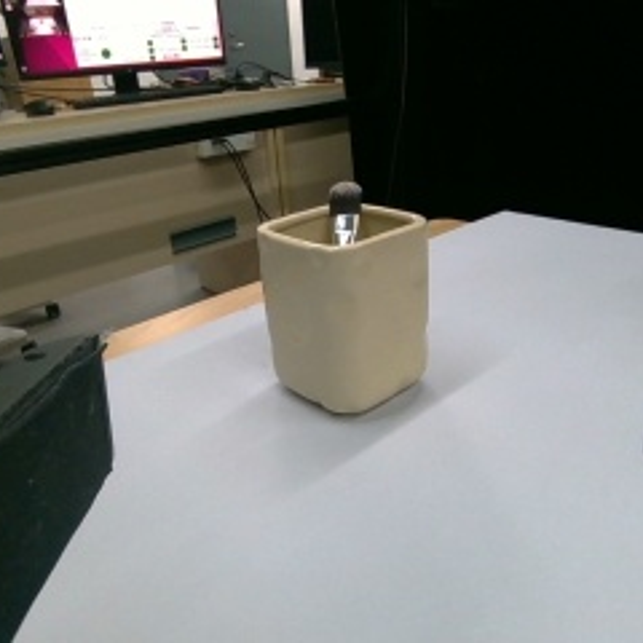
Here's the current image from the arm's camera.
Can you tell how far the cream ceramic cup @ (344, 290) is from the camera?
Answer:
approx. 30.7 cm
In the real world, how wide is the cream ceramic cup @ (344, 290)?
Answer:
approx. 9.8 cm
